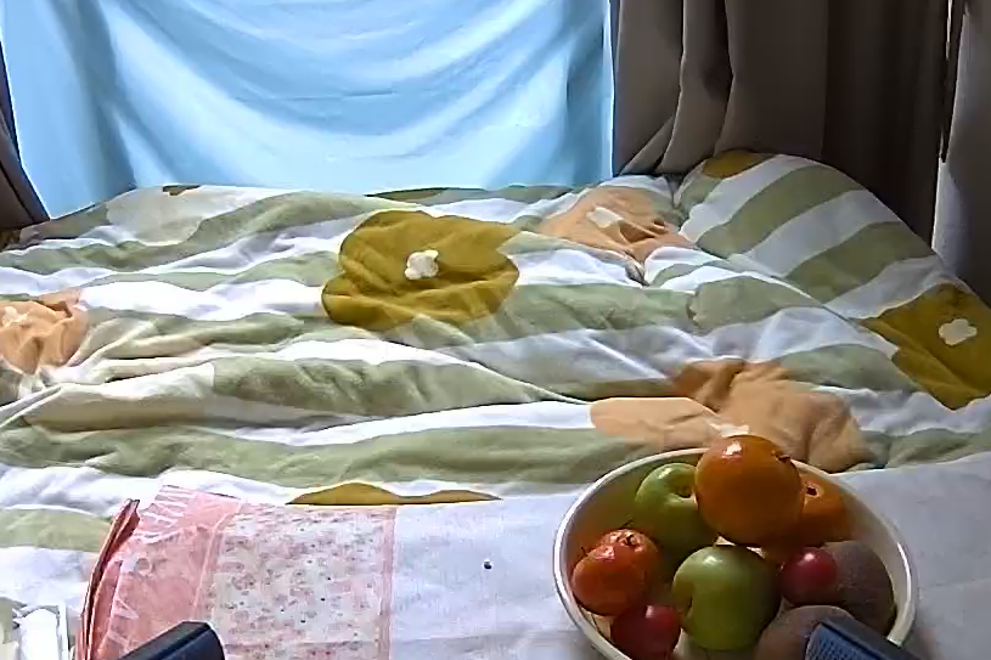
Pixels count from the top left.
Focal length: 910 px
To be in the horizontal centre of the wrist-camera image, the small red fruit at (646, 630) would need to be nudged to the left.
In image terms, the vertical direction the small red fruit at (646, 630) must move to reach the big orange at (747, 481) is up.
